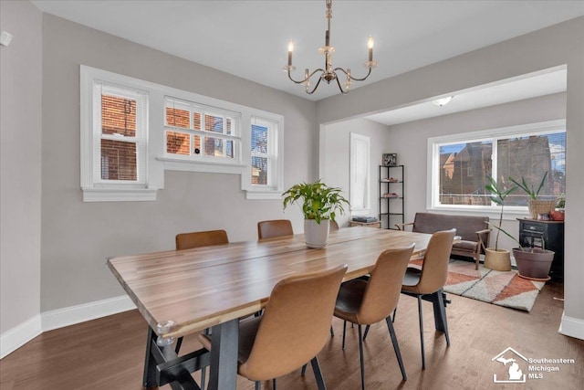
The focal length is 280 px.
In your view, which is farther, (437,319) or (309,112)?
(309,112)

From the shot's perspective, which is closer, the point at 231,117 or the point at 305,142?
the point at 231,117

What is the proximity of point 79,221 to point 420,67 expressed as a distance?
12.7 feet

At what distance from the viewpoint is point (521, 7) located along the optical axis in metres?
2.21

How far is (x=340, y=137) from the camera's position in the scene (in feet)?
16.8

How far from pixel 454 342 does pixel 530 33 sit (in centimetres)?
277

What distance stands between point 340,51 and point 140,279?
2.77 meters

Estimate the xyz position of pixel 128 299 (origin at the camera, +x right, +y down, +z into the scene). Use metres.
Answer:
(-1.64, 1.04, 2.82)

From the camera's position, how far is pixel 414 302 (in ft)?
9.96

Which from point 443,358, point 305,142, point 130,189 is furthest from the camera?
point 305,142

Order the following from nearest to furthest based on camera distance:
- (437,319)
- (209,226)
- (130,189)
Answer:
(437,319) < (130,189) < (209,226)

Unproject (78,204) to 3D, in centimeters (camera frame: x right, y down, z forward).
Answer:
(-191, 8, 252)

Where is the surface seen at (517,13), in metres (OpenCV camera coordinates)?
(1.83, -1.47, 2.27)

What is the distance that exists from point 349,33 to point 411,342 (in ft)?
8.87

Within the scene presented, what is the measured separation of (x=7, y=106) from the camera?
6.75 ft

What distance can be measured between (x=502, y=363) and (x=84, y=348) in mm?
2984

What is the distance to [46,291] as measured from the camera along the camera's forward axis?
2377 mm

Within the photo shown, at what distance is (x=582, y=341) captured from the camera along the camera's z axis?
221 cm

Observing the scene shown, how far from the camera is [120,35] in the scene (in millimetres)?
2664

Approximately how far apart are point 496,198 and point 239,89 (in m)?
4.41

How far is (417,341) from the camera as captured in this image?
222cm

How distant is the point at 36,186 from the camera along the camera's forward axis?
229 centimetres

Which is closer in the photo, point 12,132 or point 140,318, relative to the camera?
point 12,132
